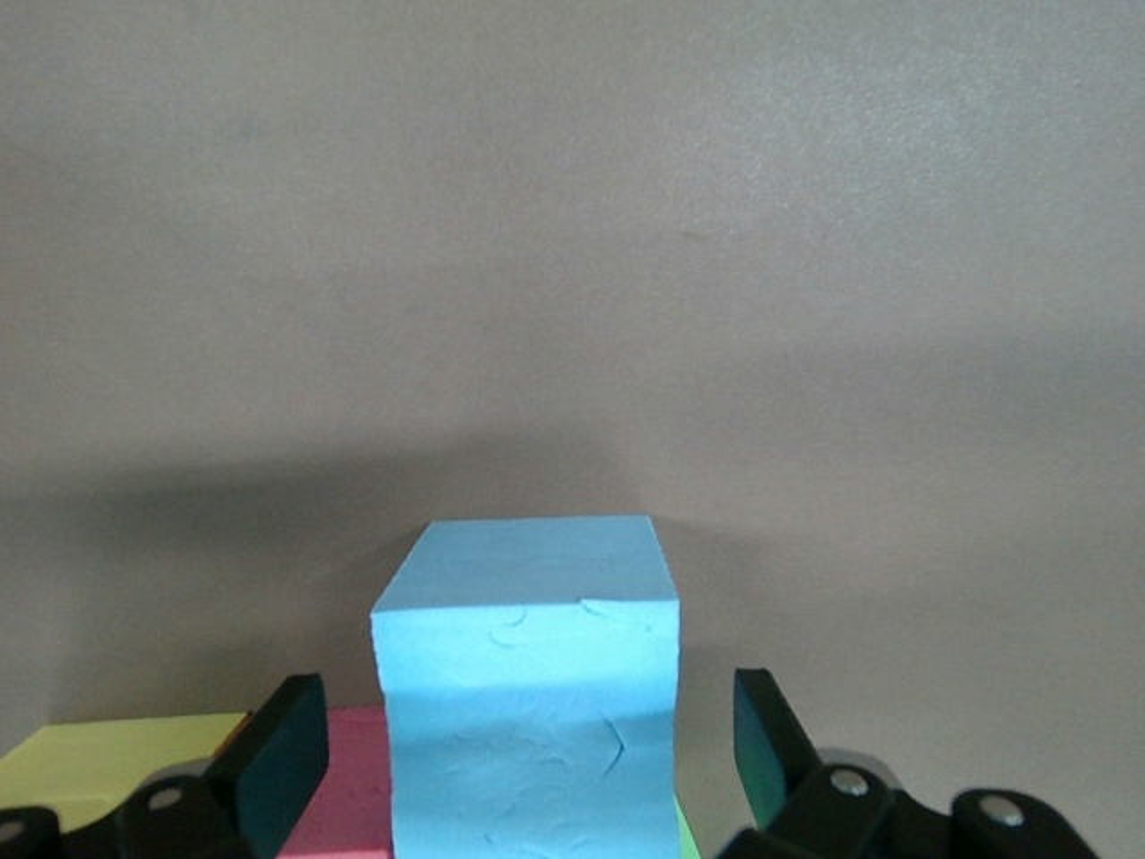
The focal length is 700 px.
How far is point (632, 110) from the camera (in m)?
0.17
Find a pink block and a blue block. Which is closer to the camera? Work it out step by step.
Pink block: pixel (344, 824), depth ≈ 15.7 cm
Blue block: pixel (526, 634), depth ≈ 12.9 cm
Depths: 12.9 < 15.7
Closer to the camera: blue block
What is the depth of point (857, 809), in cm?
9.8
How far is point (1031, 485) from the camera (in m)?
0.19
